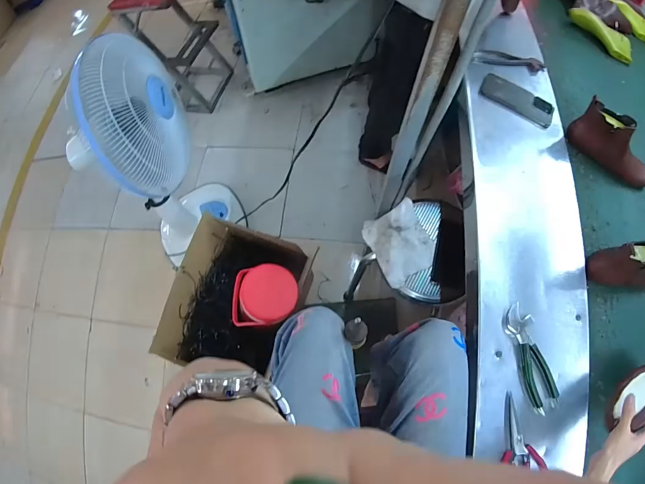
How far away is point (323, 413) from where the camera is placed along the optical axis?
0.52 metres

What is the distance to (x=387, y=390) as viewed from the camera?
595 millimetres

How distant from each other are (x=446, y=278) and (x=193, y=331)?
0.76 meters

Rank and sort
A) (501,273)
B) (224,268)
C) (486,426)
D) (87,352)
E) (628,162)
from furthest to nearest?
(87,352), (224,268), (628,162), (501,273), (486,426)

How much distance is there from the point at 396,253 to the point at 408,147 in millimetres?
287

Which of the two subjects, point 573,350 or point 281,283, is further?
point 281,283

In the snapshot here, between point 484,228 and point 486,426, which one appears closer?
point 486,426

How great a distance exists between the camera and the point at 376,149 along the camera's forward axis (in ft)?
4.58

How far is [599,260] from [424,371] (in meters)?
0.41

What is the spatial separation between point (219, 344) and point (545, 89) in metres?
1.10

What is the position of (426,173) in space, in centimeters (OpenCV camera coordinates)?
(40.9, -28.2, 144.2)

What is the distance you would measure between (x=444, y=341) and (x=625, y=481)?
0.46 m

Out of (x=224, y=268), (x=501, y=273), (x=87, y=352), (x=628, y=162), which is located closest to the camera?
(x=501, y=273)

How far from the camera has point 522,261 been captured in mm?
581

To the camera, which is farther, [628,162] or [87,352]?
[87,352]

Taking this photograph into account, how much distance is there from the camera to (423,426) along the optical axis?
0.49 meters

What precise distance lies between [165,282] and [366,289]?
79.9 centimetres

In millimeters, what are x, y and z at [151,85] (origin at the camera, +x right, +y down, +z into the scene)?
(-380, -348, 707)

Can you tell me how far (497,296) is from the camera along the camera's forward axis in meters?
0.56

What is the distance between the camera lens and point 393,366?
597 mm

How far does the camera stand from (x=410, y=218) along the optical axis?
35.48 inches

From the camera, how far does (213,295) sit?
1100 millimetres

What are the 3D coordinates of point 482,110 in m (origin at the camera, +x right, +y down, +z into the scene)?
(0.319, -0.283, 0.691)
